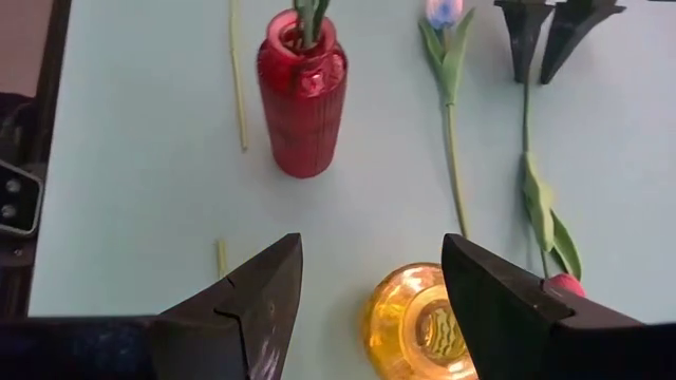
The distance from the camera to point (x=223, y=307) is 6 cm.
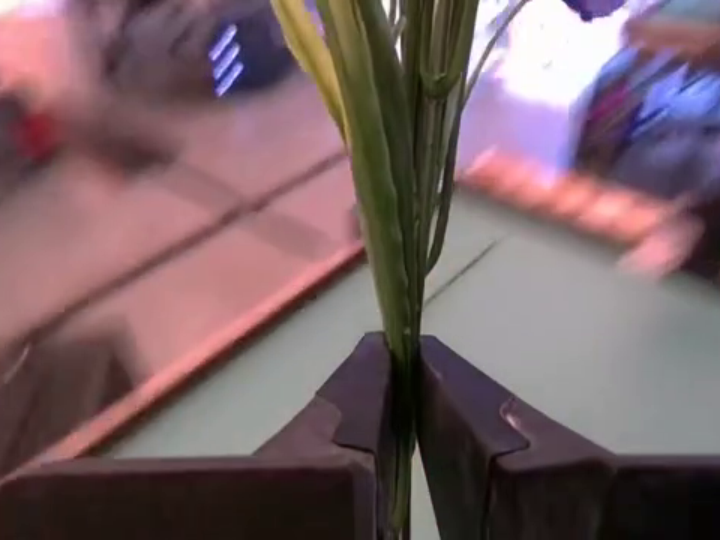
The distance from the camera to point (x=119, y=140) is 296 cm.
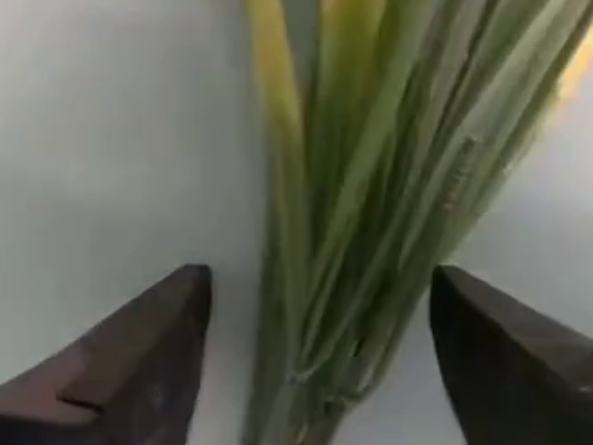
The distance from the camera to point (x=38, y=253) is 10 cm.
